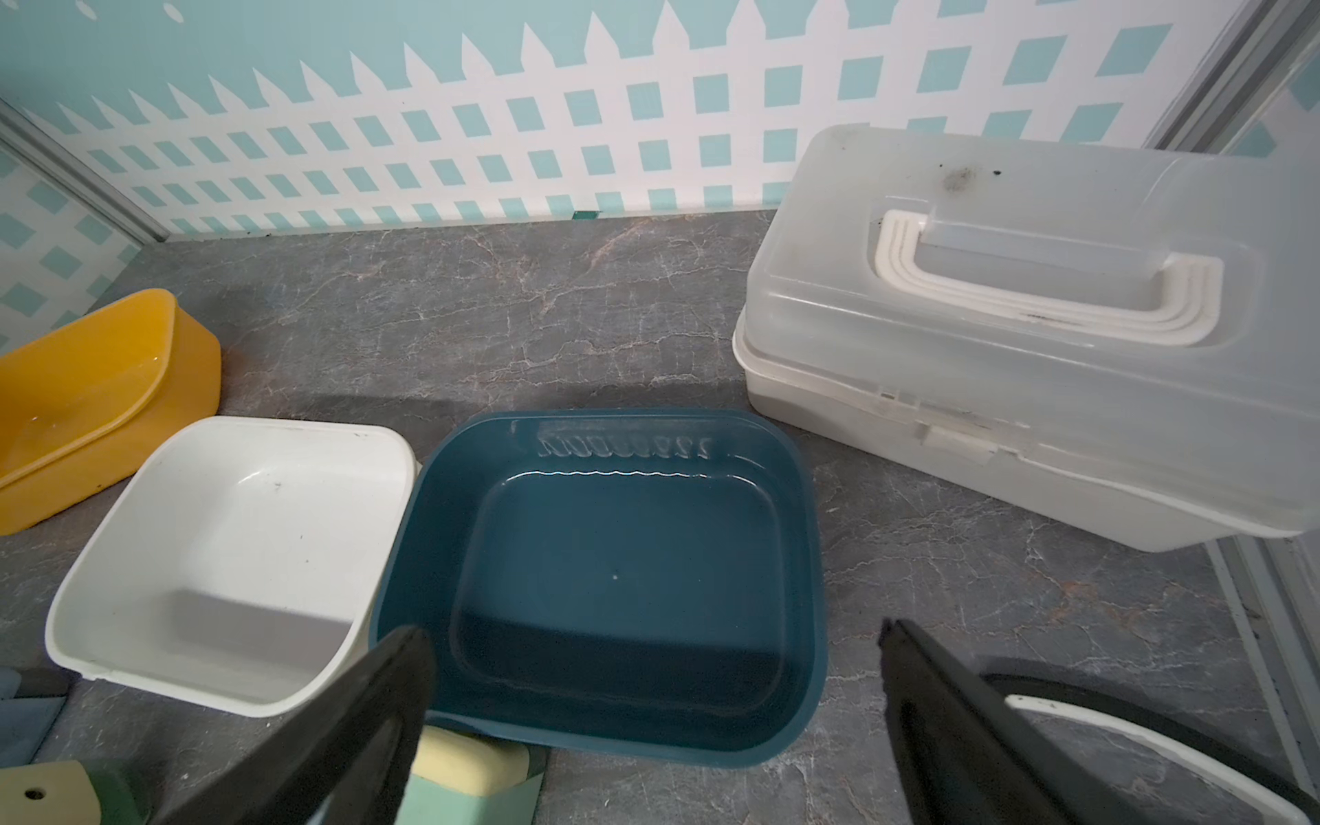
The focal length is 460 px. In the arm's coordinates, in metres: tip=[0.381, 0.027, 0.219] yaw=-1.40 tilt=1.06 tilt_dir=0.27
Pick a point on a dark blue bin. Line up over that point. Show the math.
Dark blue bin: at (602, 568)
Where the gripper would land: (715, 705)
Offset right in the picture ≈ -0.071 m
Offset up in the picture ≈ 0.073 m
Picture right, in the arm's axes = (cos(yaw), sin(yaw)) = (cos(-1.40), sin(-1.40)) = (0.170, -0.985)
Picture up, in the arm's axes = (-sin(yaw), cos(yaw)) = (0.985, 0.170)
Move = offset right * picture right + offset up * picture up = -0.071 * (0.170, -0.985) + 0.073 * (0.985, 0.170) = (0.060, 0.082) m
New position = tip + move = (0.381, 0.027) + (0.060, 0.082) = (0.441, 0.109) m
Distance to move = sqrt(0.060^2 + 0.082^2) = 0.102 m
Already lined up (within 0.02 m)? 0.102 >= 0.02, so no
